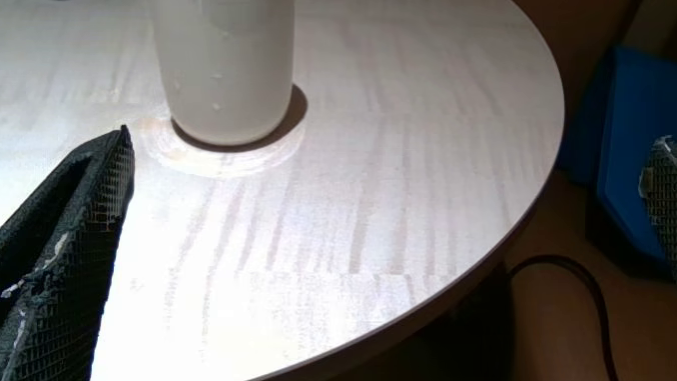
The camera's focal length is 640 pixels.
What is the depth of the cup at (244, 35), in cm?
31.5
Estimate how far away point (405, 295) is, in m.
0.275
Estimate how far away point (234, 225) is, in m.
0.307
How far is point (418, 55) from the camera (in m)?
0.435
